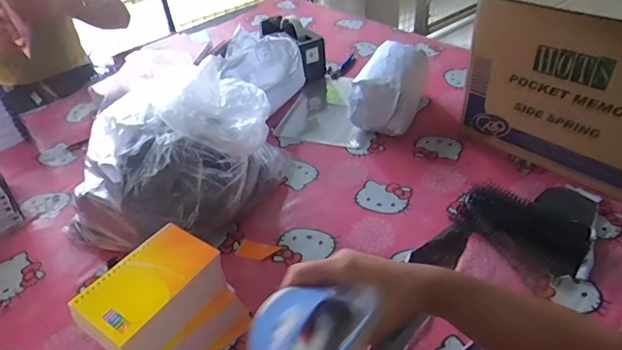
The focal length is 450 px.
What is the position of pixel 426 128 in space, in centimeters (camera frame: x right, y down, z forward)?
(22.3, -9.0, 86.7)

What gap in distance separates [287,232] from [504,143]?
0.390 meters

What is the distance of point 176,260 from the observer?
0.479 metres

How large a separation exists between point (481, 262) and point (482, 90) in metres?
0.291

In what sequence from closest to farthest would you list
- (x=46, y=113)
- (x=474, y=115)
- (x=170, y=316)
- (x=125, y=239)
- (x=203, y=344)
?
(x=170, y=316) < (x=203, y=344) < (x=125, y=239) < (x=474, y=115) < (x=46, y=113)

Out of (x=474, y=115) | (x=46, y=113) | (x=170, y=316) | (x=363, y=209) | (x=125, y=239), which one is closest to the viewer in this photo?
(x=170, y=316)

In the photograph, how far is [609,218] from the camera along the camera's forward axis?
2.055 ft

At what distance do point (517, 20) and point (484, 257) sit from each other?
0.318m

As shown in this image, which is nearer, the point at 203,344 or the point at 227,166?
the point at 203,344

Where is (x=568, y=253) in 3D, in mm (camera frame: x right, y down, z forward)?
(330, 101, 575)

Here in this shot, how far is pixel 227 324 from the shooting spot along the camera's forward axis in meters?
0.525

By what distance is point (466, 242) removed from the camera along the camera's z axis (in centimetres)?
61.5

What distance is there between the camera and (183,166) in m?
0.578

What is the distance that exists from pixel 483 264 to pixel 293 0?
109.5 centimetres

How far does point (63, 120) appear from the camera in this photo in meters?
0.949

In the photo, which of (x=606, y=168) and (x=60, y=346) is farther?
(x=606, y=168)

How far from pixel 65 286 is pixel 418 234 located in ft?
1.607

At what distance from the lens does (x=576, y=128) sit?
0.650 meters

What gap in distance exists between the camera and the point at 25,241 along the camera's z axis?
2.226 feet

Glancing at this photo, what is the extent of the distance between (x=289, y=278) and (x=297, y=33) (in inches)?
29.78

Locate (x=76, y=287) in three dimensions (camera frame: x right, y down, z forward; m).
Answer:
(-0.317, 0.152, 0.607)

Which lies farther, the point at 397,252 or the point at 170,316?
the point at 397,252

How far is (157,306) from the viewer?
0.440 metres
